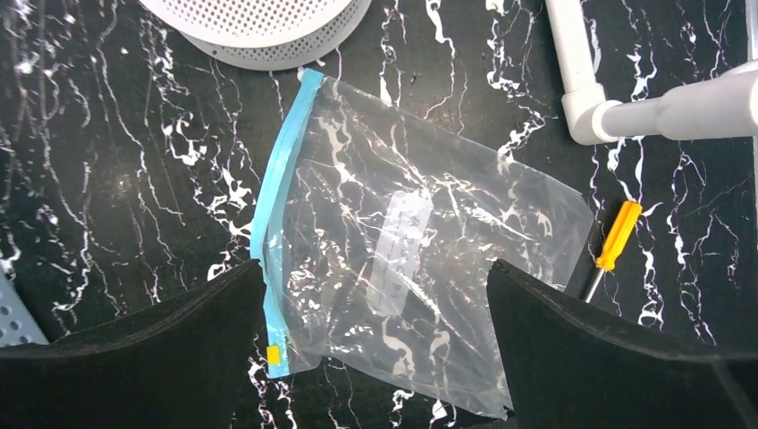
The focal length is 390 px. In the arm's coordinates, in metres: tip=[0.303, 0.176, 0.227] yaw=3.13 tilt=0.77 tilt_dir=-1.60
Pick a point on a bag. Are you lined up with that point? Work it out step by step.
Bag: pixel (396, 206)
Spot straight below the gripper: (370, 215)
Gap right in the image ≈ 0.024 m
Gap up in the image ≈ 0.009 m
Image right, in the arm's axes = (cos(yaw), sin(yaw)) = (cos(3.13), sin(3.13)) = (-1.000, 0.012)
Image up, in the arm's axes = (-sin(yaw), cos(yaw)) = (-0.012, -1.000)
Move = gap right · image right + gap up · image up = 0.024 · (-1.000, 0.012) + 0.009 · (-0.012, -1.000) = (-0.024, -0.009) m
Goal = tip + move = (0.303, 0.176) + (-0.024, -0.009) = (0.279, 0.167) m
Distance to move = √((-0.024)² + (-0.009)²) = 0.026 m
Lined up (within 0.02 m)? 0.026 ≥ 0.02, so no
